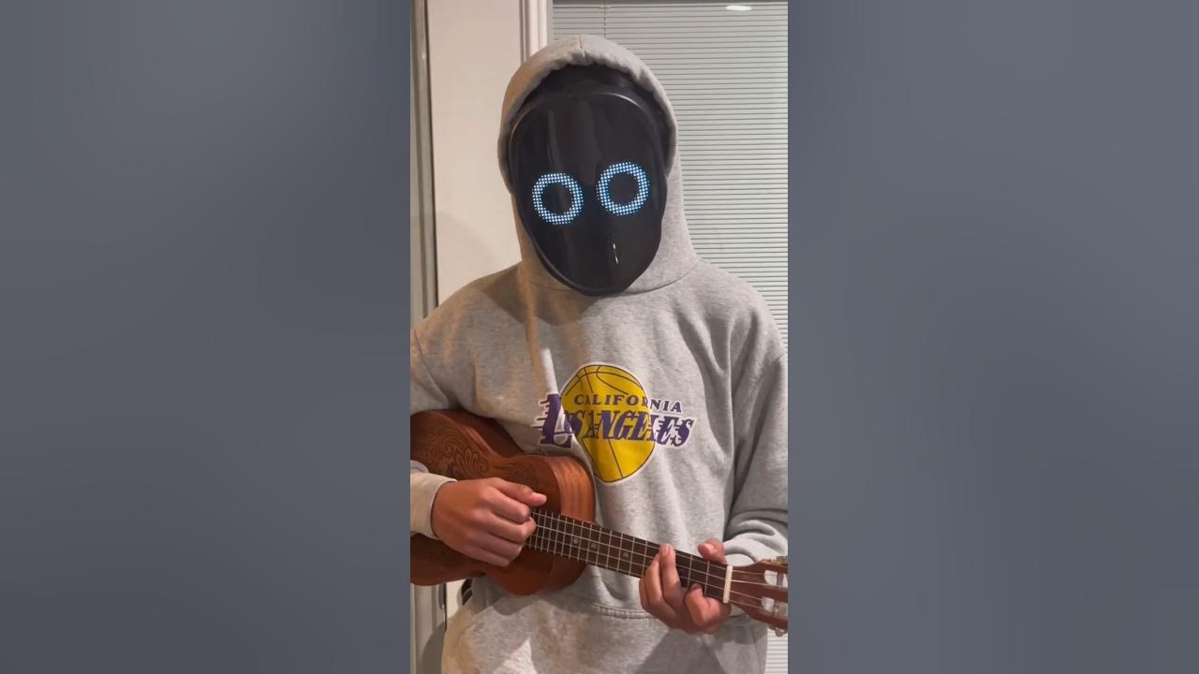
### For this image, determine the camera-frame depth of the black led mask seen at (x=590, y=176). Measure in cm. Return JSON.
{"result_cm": 123}

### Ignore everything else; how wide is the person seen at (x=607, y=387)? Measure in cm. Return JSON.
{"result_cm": 42}

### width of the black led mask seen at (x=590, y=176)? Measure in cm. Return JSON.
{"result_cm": 17}

